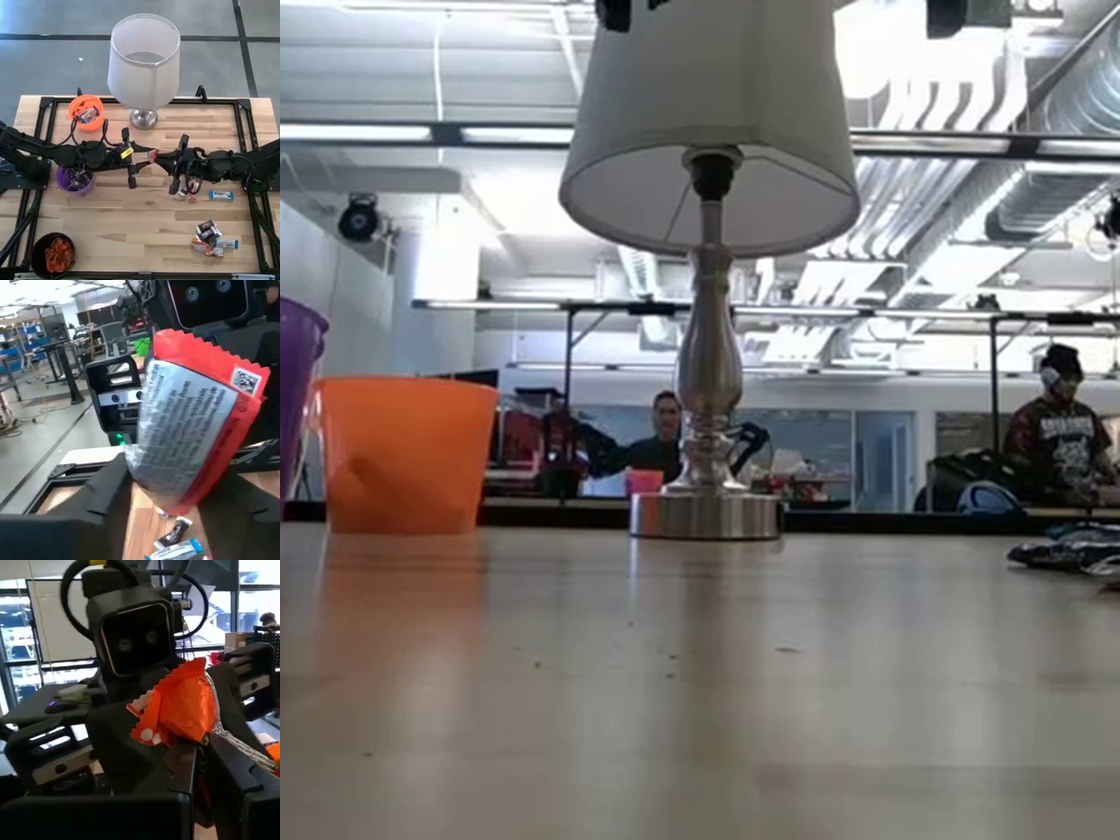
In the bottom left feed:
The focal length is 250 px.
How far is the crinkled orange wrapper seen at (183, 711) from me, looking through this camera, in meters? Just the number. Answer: 0.09
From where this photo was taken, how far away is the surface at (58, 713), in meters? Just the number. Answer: 1.06
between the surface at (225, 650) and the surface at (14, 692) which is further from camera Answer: surface at (14, 692)
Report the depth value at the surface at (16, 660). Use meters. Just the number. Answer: 3.39
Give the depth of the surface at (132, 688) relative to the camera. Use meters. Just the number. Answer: 0.18
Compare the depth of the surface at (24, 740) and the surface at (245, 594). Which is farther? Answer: surface at (245, 594)
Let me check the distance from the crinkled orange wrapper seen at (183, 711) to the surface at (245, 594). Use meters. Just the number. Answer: 3.82
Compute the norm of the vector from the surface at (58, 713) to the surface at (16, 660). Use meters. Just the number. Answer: 2.68
